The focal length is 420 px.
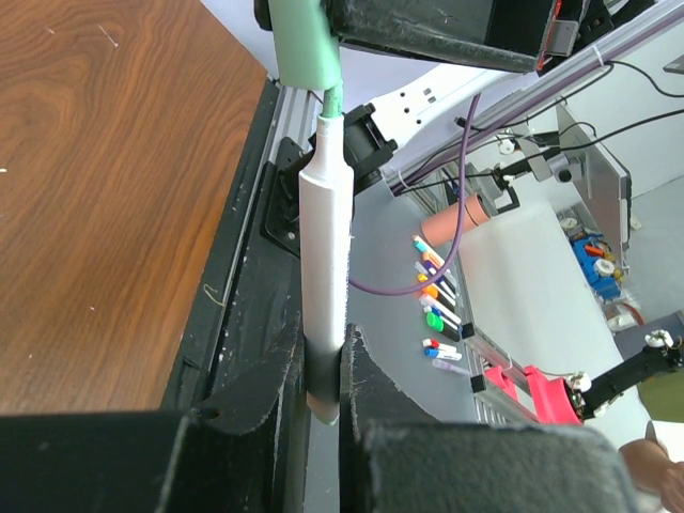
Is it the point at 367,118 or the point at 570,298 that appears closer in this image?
the point at 367,118

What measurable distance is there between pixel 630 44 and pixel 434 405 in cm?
63.4

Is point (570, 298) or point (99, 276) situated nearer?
point (99, 276)

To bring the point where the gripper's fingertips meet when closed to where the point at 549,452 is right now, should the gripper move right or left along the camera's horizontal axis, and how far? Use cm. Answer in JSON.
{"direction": "right", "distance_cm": 2.4}

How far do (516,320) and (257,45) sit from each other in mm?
2369

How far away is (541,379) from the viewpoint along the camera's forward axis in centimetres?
96.1

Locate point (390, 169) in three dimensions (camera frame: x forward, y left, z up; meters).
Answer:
(0.864, -0.086, 0.187)

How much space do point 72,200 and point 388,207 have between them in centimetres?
57.8

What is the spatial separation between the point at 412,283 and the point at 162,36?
20.39 inches

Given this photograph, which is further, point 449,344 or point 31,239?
point 449,344

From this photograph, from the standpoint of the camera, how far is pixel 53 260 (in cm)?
28.4

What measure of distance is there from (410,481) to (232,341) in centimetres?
36.7

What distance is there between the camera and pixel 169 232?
0.373 meters

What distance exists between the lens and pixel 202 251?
1.296 ft

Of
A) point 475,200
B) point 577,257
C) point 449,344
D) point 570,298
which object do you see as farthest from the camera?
point 577,257

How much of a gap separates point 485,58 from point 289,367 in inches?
3.61

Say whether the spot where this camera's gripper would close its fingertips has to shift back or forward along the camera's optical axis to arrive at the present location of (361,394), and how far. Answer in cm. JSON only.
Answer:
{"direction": "back", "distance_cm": 6.2}

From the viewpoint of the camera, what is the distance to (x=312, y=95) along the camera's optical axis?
76.6 cm

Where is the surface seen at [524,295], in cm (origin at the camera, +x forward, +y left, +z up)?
(263.8, -111.4, -22.6)

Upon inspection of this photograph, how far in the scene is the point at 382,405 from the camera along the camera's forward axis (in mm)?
81

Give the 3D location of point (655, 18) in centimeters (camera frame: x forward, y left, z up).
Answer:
(61.8, -45.9, 36.1)

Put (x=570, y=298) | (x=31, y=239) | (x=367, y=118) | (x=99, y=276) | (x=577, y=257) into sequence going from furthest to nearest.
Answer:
(x=577, y=257)
(x=570, y=298)
(x=367, y=118)
(x=99, y=276)
(x=31, y=239)

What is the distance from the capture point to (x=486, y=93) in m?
0.749

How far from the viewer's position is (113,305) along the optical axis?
0.304 metres

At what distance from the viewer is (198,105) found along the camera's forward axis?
1.599 ft

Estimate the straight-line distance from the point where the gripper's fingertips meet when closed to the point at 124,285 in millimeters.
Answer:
236

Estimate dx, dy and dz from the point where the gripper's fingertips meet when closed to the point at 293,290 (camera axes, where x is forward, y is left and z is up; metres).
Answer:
(0.322, 0.054, -0.010)
